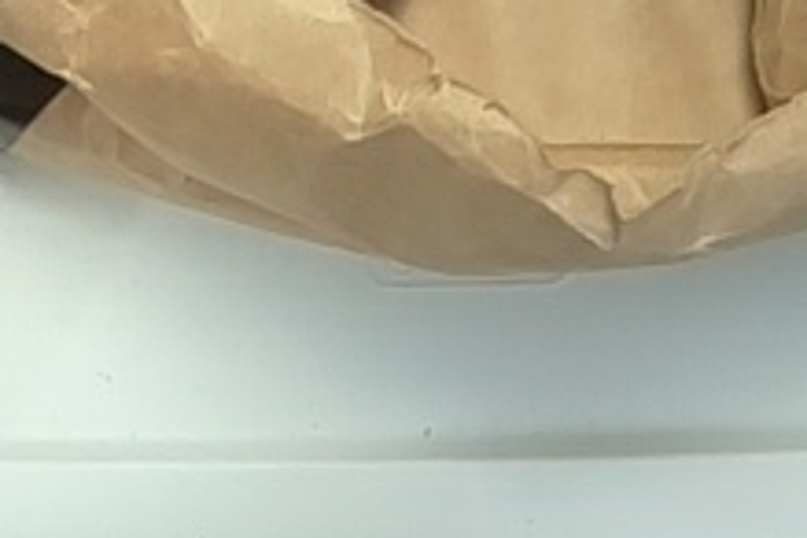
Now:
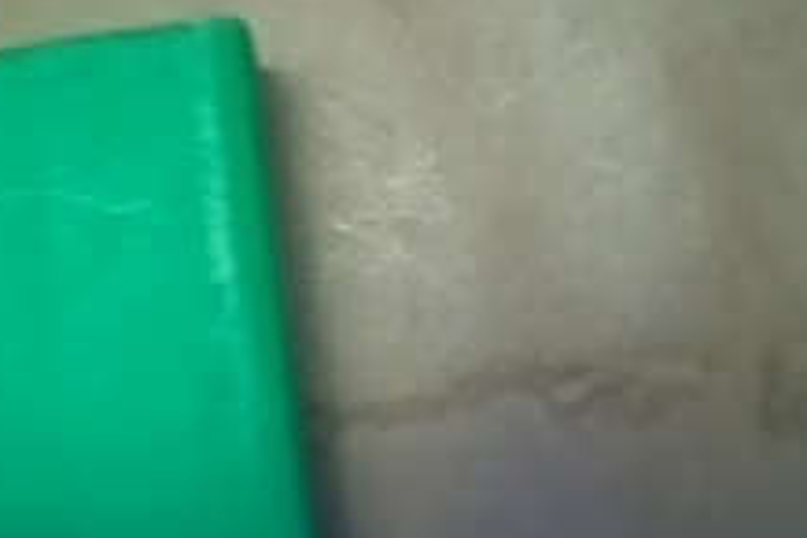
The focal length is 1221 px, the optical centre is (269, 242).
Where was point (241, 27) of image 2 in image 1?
out of view
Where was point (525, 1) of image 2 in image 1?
out of view
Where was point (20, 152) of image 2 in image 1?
out of view
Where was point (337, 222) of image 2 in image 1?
out of view
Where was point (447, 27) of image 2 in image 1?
out of view
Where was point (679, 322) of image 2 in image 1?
out of view
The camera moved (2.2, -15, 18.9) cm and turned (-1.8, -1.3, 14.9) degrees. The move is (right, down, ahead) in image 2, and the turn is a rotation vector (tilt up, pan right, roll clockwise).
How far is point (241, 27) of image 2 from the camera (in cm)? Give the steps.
Match in image 1: out of view, so can't triangulate
Depth by eye ≈ 9.0 cm
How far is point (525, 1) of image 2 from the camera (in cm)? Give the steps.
Match in image 1: out of view, so can't triangulate
Depth by eye ≈ 10.2 cm
